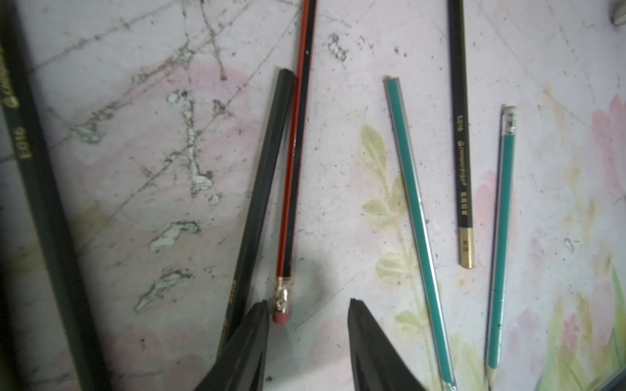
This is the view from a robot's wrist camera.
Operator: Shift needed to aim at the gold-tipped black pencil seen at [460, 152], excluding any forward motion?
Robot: 9.5 cm to the right, 4.6 cm up
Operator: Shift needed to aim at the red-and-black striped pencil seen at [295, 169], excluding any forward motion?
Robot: 0.6 cm to the left, 5.1 cm up
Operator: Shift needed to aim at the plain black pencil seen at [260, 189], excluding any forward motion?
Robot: 2.1 cm to the left, 4.6 cm up
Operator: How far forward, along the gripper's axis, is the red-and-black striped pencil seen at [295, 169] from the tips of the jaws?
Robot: About 3.2 cm
